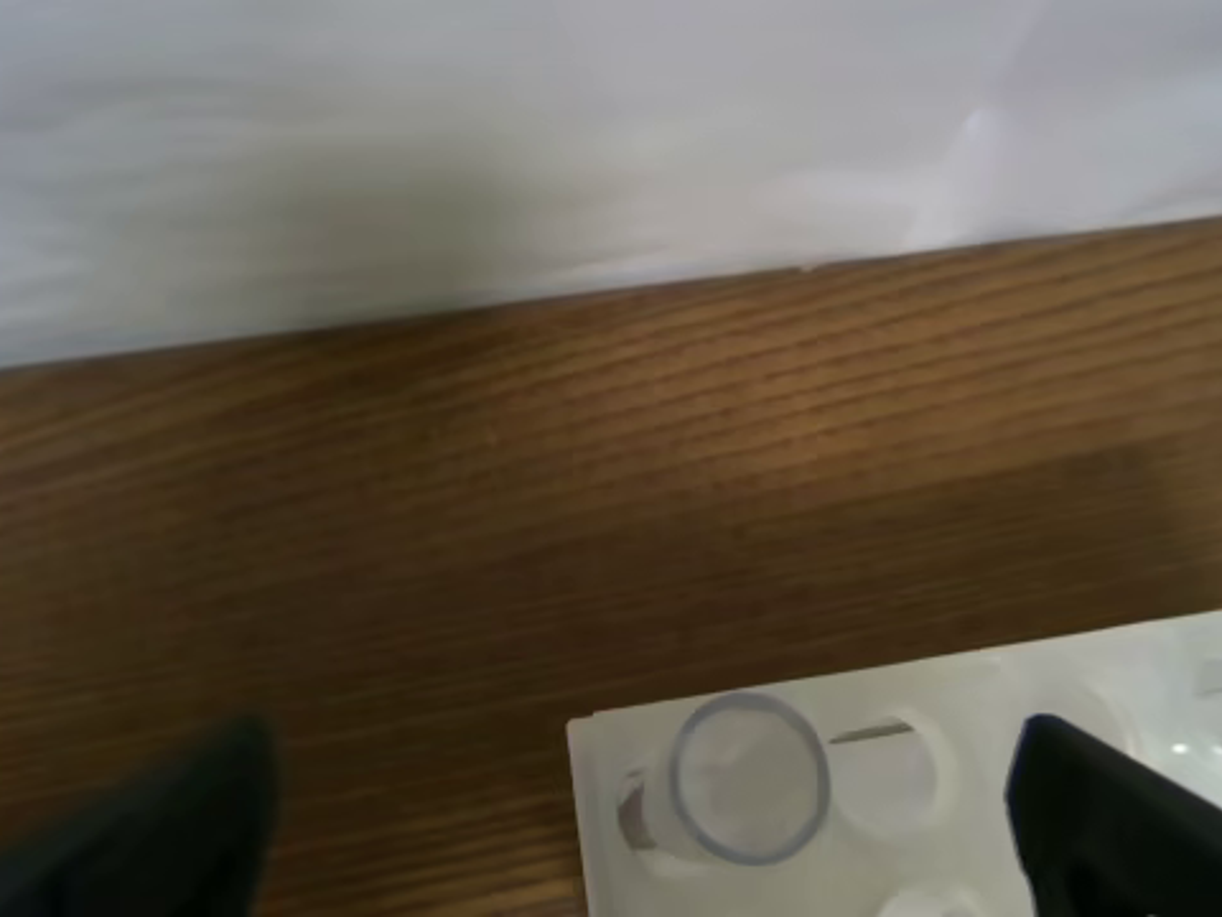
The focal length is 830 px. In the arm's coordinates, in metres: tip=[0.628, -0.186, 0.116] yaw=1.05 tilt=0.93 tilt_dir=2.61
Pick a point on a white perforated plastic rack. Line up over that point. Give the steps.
White perforated plastic rack: pixel (787, 801)
Where the gripper would land: (636, 786)
Gap right in the image ≈ 0.022 m
Gap up in the image ≈ -0.001 m
Image right, in the arm's axes = (cos(yaw), sin(yaw)) = (cos(1.05), sin(1.05)) = (0.498, 0.867)
Image up, in the arm's axes = (-sin(yaw), cos(yaw)) = (-0.867, 0.498)
Move = gap right × image right + gap up × image up = 0.022 × (0.498, 0.867) + (-0.001) × (-0.867, 0.498) = (0.012, 0.019) m
Target = tip + move = (0.628, -0.186) + (0.012, 0.019) = (0.640, -0.167) m
Length of the move = √(0.012² + 0.019²) = 0.022 m
Already lined up (within 0.02 m)? 0.022 ≥ 0.02, so no
